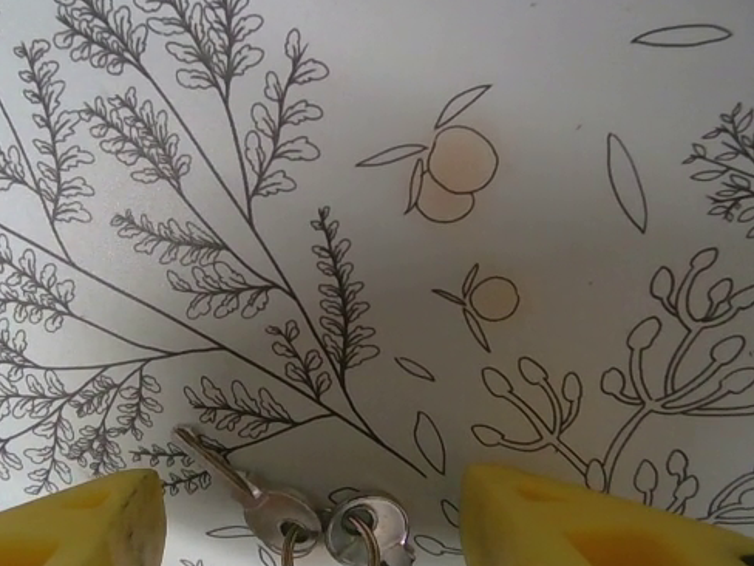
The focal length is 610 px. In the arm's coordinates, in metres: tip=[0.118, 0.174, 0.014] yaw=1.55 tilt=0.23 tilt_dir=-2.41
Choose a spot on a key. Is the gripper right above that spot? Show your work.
Key: at (380, 511)
Going straight down, the gripper lands at: (316, 474)
Gap right in the picture ≈ 0.011 m
Gap up in the picture ≈ -0.006 m
Picture right, in the arm's axes = (cos(yaw), sin(yaw)) = (cos(1.55), sin(1.55)) = (0.021, 1.000)
Picture up, in the arm's axes = (-sin(yaw), cos(yaw)) = (-1.000, 0.021)
Move = gap right × picture right + gap up × picture up = 0.011 × (0.021, 1.000) + (-0.006) × (-1.000, 0.021) = (0.006, 0.011) m
Target = tip + move = (0.118, 0.174) + (0.006, 0.011) = (0.124, 0.185) m
Distance to move = √(0.006² + 0.011²) = 0.013 m
Lined up (within 0.02 m)? 0.013 < 0.02, so yes
